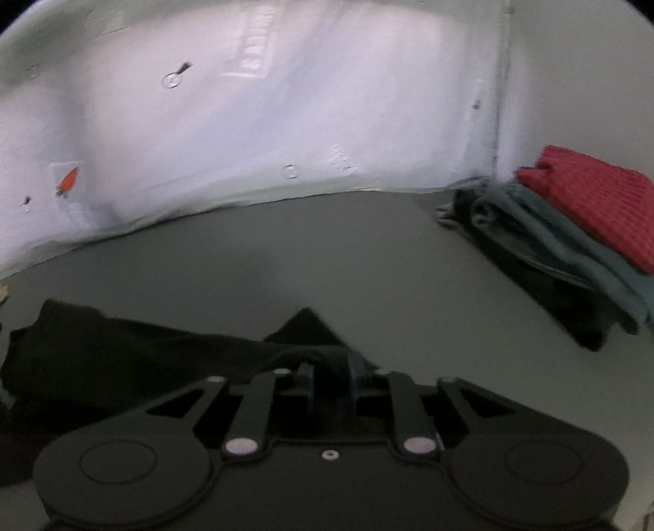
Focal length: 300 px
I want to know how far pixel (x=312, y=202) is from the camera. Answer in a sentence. It's roughly 21.2 in from the lens.
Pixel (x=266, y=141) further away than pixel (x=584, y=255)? yep
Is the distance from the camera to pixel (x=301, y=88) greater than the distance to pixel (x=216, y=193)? nope
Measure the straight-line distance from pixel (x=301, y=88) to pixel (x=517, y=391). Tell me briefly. roughly 22.2 in
